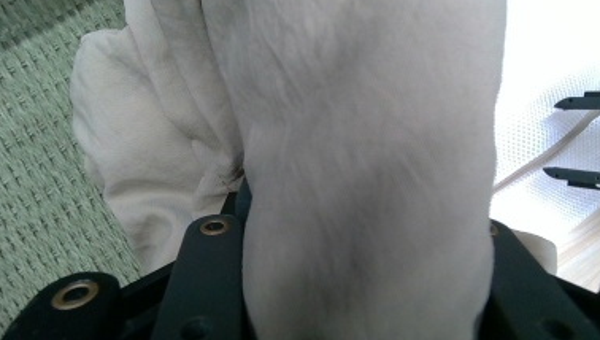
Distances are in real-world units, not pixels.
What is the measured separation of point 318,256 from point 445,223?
22 millimetres

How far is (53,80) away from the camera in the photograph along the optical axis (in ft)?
0.98

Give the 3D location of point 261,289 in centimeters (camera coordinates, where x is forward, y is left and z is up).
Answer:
(6.4, 0.7, -2.2)

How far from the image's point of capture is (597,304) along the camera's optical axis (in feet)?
0.22

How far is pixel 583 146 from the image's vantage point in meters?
0.33

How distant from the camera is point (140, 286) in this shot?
0.07 metres

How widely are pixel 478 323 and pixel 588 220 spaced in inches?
14.59

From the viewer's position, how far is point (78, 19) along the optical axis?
0.31m

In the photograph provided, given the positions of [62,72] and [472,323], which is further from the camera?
[62,72]

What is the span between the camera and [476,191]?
5.9cm

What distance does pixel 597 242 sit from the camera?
0.33m

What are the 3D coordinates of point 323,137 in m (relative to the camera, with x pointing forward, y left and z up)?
(0.062, -0.004, 0.006)

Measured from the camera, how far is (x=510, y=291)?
62mm

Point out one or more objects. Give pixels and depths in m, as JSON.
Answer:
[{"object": "basket", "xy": [27, 166], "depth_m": 0.290}, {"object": "beige garment", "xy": [369, 166], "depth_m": 0.058}]

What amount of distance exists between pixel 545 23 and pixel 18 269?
523mm

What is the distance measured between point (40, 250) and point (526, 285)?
1.116ft

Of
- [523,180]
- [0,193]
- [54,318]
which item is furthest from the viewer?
[523,180]

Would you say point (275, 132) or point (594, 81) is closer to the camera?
point (275, 132)
